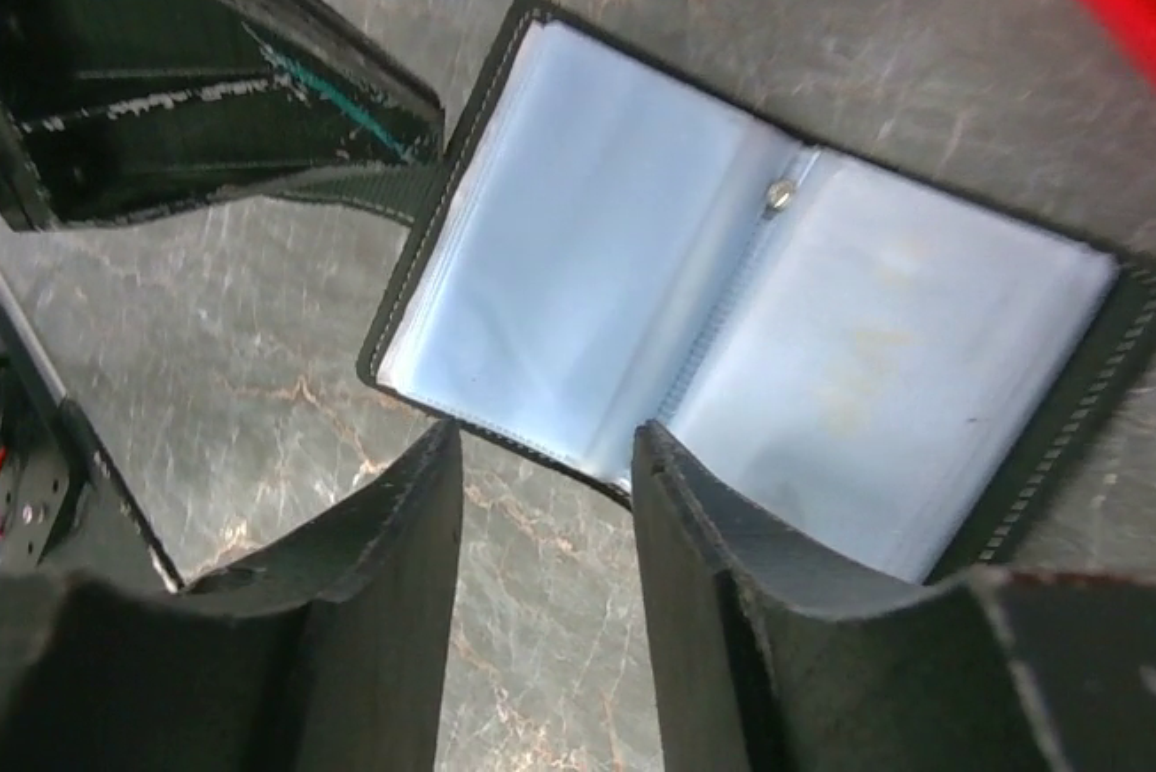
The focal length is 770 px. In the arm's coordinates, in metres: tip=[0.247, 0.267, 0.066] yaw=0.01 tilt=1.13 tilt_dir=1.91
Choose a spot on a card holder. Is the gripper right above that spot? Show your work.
Card holder: pixel (665, 261)
Where the gripper would land: (677, 439)
Offset right in the picture ≈ 0.008 m
Offset up in the picture ≈ 0.042 m
Picture right, in the arm's axes = (cos(yaw), sin(yaw)) = (cos(0.01), sin(0.01)) = (1.000, 0.010)
Picture up, in the arm's axes = (-sin(yaw), cos(yaw)) = (-0.010, 1.000)
Move = offset right × picture right + offset up × picture up = 0.008 × (1.000, 0.010) + 0.042 × (-0.010, 1.000) = (0.008, 0.042) m
Target = tip + move = (0.247, 0.267) + (0.008, 0.042) = (0.255, 0.309) m
Length of the move = √(0.008² + 0.042²) = 0.043 m
Lined up (within 0.02 m)? 0.043 ≥ 0.02, so no
